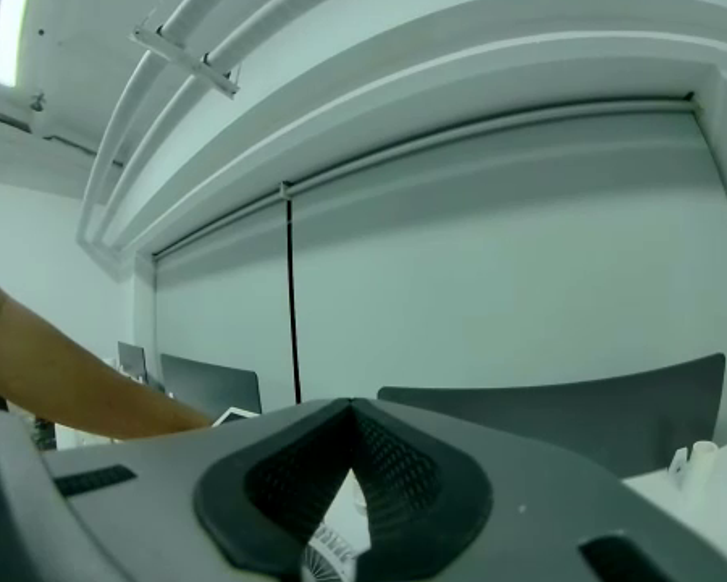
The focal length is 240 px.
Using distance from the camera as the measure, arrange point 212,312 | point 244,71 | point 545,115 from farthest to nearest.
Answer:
point 212,312 → point 244,71 → point 545,115

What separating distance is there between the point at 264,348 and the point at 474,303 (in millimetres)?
915

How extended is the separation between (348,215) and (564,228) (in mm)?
729

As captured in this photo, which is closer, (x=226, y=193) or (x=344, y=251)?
(x=344, y=251)

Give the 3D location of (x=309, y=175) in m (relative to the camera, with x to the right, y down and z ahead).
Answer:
(-0.239, -0.511, 1.002)

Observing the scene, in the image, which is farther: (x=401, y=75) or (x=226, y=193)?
(x=226, y=193)

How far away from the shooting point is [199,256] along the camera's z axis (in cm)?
142.8

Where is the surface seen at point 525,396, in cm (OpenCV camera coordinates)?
(30.4, 20.0, 39.3)

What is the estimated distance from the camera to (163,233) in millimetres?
1422

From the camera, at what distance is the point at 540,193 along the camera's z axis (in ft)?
1.992

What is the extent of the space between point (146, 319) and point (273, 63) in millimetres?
2145

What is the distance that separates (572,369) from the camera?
0.546 metres

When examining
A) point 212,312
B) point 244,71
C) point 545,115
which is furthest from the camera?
point 212,312

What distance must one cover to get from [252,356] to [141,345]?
1.440m

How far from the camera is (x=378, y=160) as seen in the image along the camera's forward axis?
844 mm

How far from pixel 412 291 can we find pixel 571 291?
47.0cm

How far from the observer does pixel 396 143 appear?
815 millimetres

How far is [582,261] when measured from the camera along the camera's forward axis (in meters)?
0.550

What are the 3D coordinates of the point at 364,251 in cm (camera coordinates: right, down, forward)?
(0.3, -14.3, 87.1)

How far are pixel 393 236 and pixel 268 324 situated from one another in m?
0.685

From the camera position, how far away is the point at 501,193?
662mm

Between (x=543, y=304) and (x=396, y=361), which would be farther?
(x=396, y=361)

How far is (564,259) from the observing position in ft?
1.884
